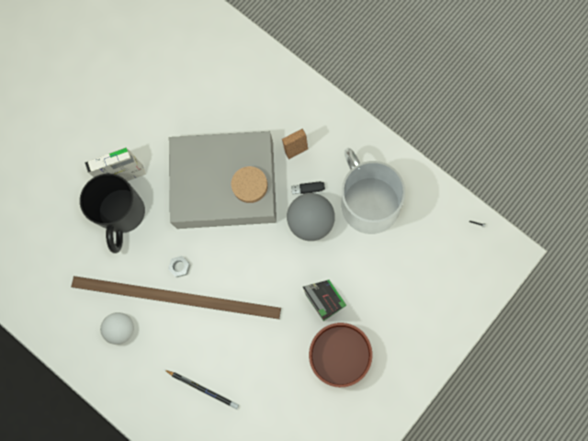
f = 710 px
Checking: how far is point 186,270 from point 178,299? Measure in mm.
~40 mm
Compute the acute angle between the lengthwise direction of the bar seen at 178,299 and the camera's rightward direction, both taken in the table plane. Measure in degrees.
~10°
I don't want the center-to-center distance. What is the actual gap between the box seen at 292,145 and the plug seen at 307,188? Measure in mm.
~40 mm
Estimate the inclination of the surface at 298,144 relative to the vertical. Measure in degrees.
~1°
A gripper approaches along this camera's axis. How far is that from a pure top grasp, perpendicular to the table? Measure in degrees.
~13°
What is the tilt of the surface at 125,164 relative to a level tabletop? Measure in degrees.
~90°
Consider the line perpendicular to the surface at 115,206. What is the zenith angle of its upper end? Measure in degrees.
~0°
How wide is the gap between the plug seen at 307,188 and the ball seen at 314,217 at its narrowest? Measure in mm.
~17 mm
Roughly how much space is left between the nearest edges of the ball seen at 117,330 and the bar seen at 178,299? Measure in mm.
~26 mm
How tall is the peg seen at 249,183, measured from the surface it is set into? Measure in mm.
~13 mm
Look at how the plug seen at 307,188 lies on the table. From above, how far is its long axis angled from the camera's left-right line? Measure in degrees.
~7°
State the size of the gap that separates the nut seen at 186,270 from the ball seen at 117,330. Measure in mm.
~79 mm
